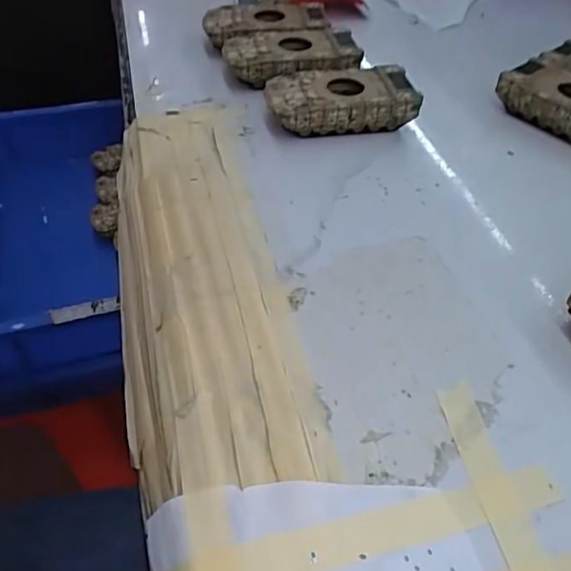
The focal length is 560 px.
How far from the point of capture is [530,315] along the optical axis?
10.65 inches

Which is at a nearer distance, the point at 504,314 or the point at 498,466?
the point at 498,466

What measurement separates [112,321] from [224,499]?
1.025 ft

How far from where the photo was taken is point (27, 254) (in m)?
0.699

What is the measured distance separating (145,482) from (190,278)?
9.5 centimetres

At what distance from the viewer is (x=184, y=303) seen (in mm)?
259

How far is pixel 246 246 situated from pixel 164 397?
0.315ft

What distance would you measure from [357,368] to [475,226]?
121 mm

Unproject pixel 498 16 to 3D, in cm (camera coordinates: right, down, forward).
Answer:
(19.3, -24.4, 51.0)

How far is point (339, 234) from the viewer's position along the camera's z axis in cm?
30.8

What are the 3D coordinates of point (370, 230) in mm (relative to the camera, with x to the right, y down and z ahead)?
(47, -30, 309)

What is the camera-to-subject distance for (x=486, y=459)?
0.713 feet

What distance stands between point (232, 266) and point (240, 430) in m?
0.091

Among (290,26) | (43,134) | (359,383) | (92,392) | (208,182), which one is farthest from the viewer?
(43,134)

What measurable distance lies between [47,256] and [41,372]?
243mm

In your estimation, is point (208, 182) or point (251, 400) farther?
point (208, 182)

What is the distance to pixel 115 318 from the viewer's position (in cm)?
48.1

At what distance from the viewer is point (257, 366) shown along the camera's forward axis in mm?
235

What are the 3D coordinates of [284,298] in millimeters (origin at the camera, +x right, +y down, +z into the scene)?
(0, 6, 271)

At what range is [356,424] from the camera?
0.745 feet

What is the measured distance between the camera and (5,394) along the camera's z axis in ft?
1.666

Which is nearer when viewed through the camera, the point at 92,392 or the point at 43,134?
the point at 92,392

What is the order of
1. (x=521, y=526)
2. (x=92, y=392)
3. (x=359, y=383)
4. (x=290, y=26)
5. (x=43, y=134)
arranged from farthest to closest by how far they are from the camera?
(x=43, y=134) > (x=92, y=392) > (x=290, y=26) > (x=359, y=383) > (x=521, y=526)
